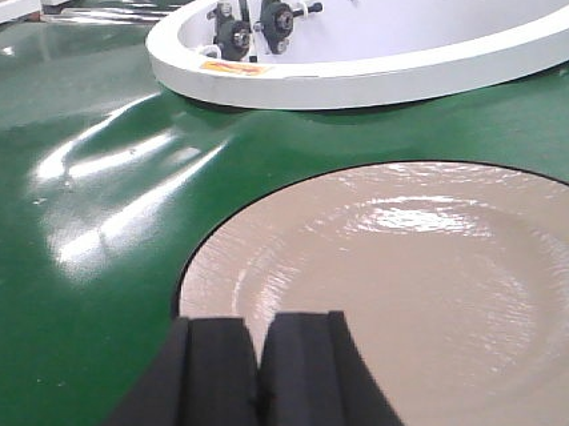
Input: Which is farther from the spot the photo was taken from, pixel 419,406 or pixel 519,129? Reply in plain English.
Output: It's pixel 519,129.
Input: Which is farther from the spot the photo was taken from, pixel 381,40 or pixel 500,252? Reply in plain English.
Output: It's pixel 381,40.
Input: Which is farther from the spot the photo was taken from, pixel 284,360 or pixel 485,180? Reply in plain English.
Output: It's pixel 485,180.
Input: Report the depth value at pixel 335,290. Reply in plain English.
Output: 332 millimetres or so.
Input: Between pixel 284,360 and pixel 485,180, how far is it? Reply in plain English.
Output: Roughly 296 millimetres.
